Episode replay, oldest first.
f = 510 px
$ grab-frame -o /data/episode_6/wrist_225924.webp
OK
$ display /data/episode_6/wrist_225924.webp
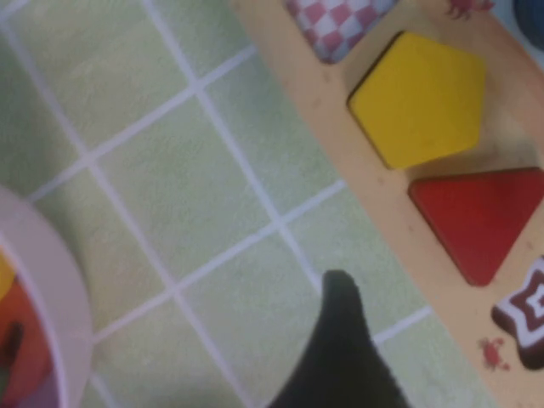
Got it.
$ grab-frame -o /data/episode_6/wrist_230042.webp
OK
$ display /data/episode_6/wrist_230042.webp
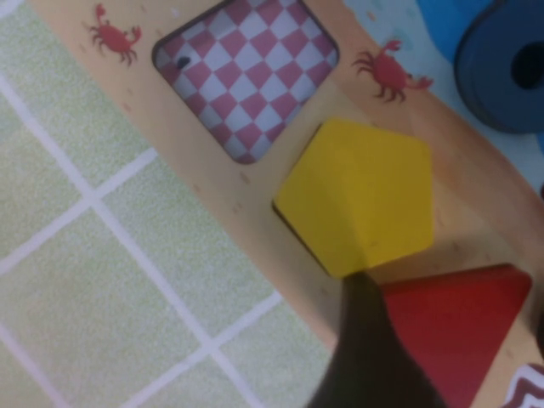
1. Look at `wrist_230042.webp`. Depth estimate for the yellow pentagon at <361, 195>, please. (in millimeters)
119 millimeters.
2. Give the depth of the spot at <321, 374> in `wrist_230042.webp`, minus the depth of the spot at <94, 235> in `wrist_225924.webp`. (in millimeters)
-31 millimeters.
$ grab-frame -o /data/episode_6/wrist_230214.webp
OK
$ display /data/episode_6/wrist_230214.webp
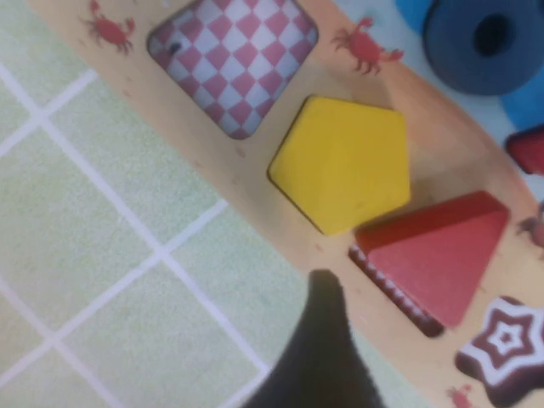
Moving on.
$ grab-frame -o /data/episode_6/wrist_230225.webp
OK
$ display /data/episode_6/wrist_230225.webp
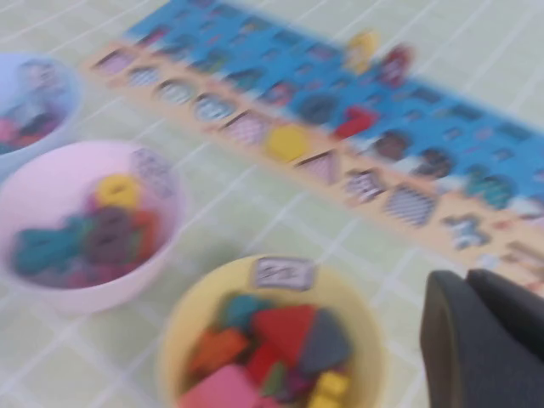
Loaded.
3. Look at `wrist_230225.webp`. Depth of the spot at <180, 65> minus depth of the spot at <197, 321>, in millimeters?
198 millimeters.
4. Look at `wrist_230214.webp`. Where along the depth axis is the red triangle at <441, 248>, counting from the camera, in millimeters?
137 millimeters.
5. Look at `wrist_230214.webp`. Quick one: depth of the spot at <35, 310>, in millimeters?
143 millimeters.
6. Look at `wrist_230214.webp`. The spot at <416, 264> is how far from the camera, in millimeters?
137 millimeters.
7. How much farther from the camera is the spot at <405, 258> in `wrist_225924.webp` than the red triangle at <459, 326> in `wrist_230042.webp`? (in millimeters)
35 millimeters.
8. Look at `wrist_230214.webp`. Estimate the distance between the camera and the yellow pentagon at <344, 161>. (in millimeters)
135 millimeters.
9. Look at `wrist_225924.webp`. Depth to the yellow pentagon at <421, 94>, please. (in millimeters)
143 millimeters.
